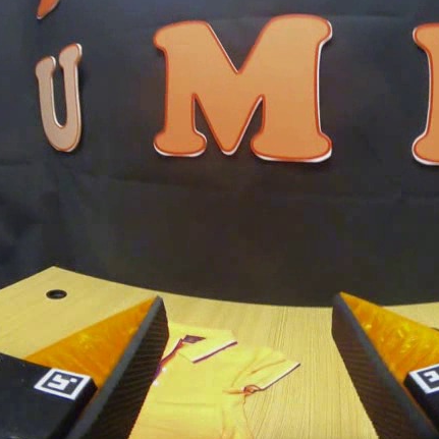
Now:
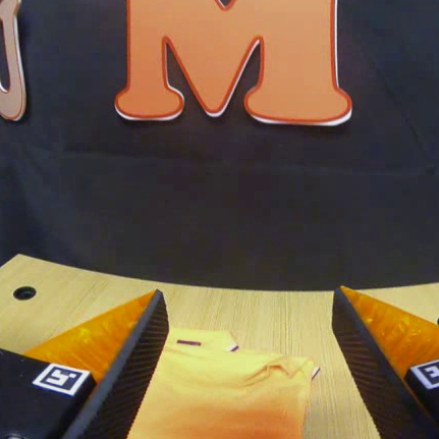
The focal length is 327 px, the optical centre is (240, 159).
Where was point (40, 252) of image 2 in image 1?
[73, 265]
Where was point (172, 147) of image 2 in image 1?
[195, 177]
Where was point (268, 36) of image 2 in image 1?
[268, 94]
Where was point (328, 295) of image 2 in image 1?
[323, 309]
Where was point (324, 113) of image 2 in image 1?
[310, 152]
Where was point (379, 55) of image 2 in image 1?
[353, 106]
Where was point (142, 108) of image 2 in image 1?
[174, 146]
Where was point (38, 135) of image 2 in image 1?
[86, 165]
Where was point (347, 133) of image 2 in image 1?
[330, 168]
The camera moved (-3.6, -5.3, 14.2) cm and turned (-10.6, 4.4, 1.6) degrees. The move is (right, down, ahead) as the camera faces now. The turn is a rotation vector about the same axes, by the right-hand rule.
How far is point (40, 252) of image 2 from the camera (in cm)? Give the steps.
Match in image 1: (73, 265)
Lens distortion: too large to triangulate
Depth ≈ 65.3 cm
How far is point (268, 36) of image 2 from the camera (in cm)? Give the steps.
Match in image 1: (268, 94)
Lens distortion: too large to triangulate
Depth ≈ 42.1 cm
